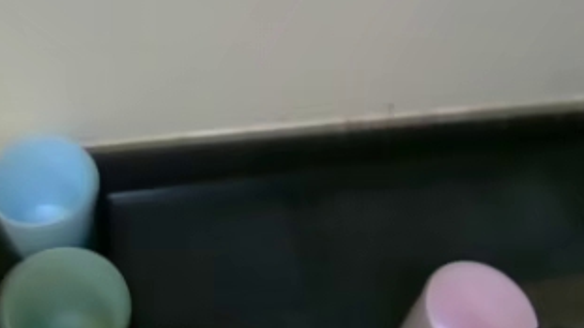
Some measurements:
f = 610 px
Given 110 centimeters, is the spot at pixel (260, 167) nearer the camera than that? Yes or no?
yes
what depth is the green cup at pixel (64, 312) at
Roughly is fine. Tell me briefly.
About 39 centimeters.
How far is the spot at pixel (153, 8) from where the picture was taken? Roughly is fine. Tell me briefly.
Looks like 38 centimeters.
